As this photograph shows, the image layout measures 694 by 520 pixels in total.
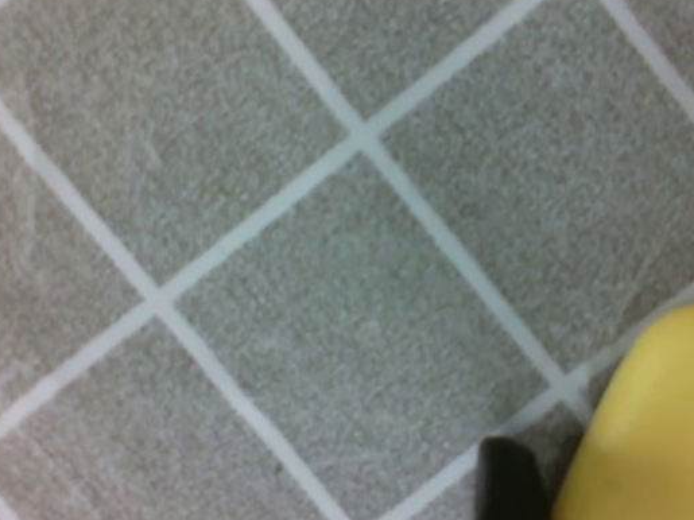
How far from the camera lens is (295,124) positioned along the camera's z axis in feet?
0.374

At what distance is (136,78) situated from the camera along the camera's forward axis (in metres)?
0.114

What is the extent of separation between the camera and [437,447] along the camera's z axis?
0.380 ft

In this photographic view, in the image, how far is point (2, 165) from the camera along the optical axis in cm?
11.5

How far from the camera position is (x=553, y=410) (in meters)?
0.115

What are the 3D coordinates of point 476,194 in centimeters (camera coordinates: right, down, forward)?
(1.8, -0.9, 11.4)

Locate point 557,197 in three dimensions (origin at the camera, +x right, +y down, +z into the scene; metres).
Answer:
(0.029, -0.009, 0.114)

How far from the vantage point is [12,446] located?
11.7cm

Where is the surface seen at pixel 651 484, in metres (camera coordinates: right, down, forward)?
(0.041, 0.030, 0.109)

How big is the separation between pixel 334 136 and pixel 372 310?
0.025 metres

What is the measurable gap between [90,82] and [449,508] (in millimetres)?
78

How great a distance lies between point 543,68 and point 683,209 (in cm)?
2.8

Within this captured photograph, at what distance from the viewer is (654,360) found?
11.0 cm

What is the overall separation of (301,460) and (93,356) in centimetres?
3.3

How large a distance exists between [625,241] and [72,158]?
3.06 inches

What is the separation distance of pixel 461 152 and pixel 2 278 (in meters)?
0.066

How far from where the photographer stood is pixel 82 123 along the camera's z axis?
114 millimetres

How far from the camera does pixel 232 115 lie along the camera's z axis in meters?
0.114
